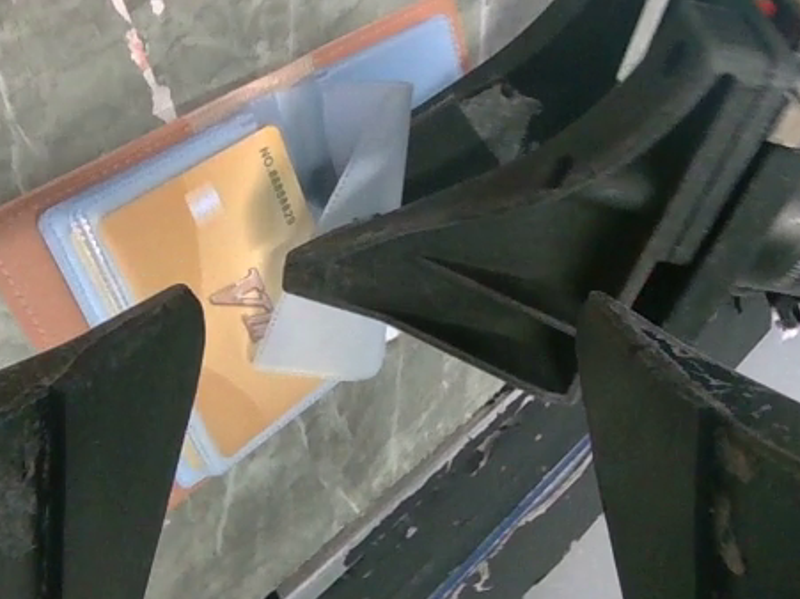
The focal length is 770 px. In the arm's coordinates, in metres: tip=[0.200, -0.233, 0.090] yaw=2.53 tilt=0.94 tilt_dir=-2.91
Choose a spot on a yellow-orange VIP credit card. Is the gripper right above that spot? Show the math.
Yellow-orange VIP credit card: pixel (206, 233)
Where the gripper would land: (207, 224)
Offset right in the picture ~ -0.001 m
Offset up in the picture ~ -0.002 m
Picture right, in the arm's axes = (cos(yaw), sin(yaw)) = (cos(2.53), sin(2.53)) = (-0.819, 0.574)
Picture up, in the arm's axes = (-sin(yaw), cos(yaw)) = (-0.574, -0.819)
Move = offset right * picture right + offset up * picture up = -0.001 * (-0.819, 0.574) + (-0.002) * (-0.574, -0.819) = (0.002, 0.001) m
New position = tip + move = (0.200, -0.233) + (0.002, 0.001) = (0.202, -0.232) m
Length of the move = sqrt(0.002**2 + 0.001**2) = 0.002 m
Lined up (within 0.02 m)? 0.002 < 0.02, so yes
